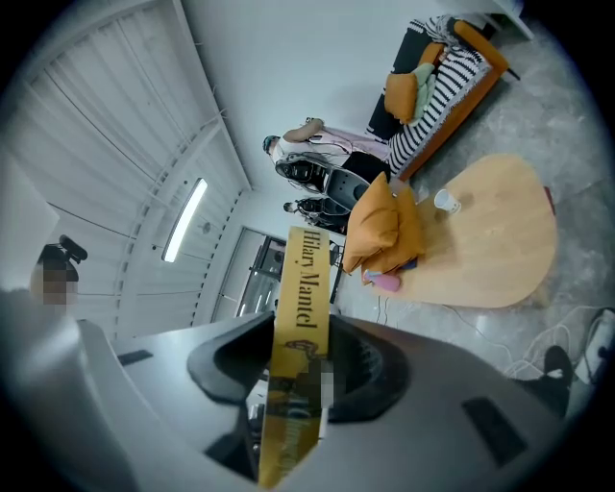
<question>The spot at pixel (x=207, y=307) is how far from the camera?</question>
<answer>114.0 in</answer>
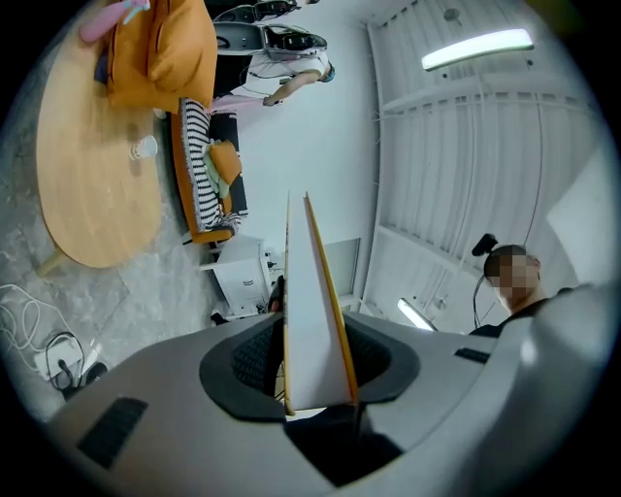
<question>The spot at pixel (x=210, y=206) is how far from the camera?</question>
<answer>47.7 in</answer>
